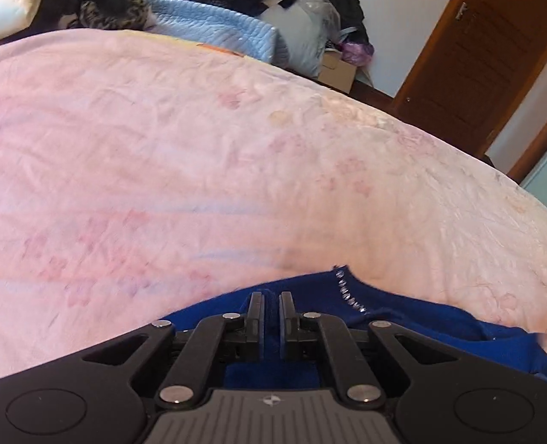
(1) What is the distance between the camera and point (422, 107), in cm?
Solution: Roughly 206.7 centimeters from the viewpoint.
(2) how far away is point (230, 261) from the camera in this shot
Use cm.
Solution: I'd estimate 23.0 centimeters.
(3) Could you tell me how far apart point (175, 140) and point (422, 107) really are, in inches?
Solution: The distance is about 89.4 inches.
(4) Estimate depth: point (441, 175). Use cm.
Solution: Roughly 43.4 centimeters from the viewpoint.
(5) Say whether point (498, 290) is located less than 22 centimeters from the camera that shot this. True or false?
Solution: false
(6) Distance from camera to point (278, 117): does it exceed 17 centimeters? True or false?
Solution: true
